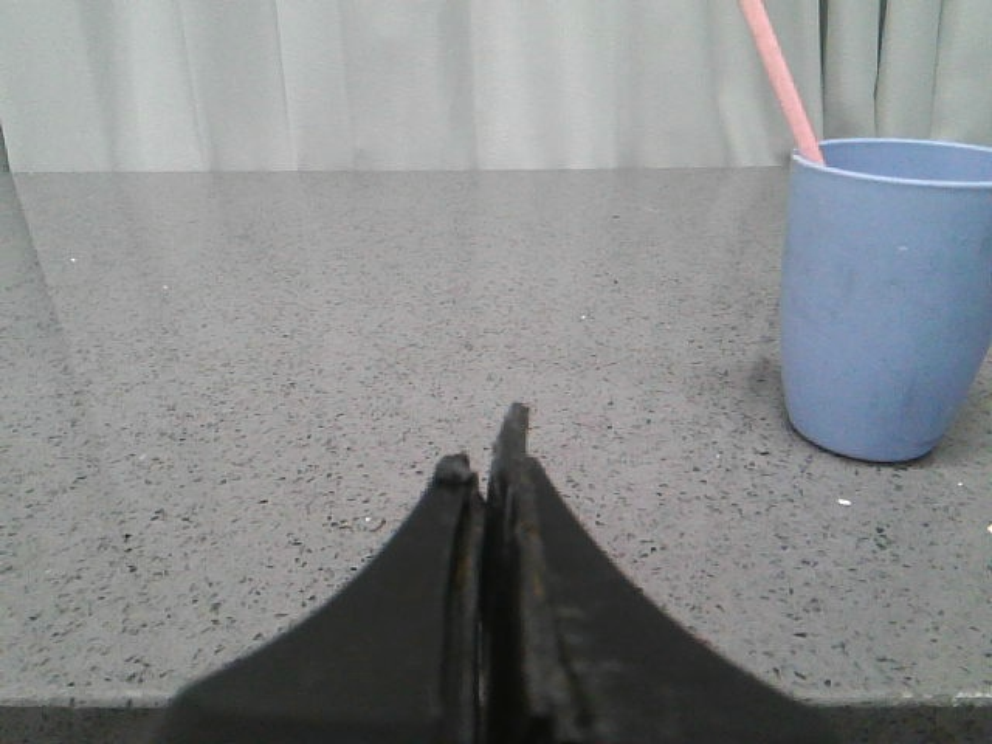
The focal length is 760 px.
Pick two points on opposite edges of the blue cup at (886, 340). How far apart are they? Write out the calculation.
Physical size: about 12.1 cm
Opposite edges: (886, 140), (886, 461)
Size in pixels = 461 - 140 = 321 px
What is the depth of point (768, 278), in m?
0.46
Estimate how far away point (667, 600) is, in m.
0.22
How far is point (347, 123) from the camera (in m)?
0.75
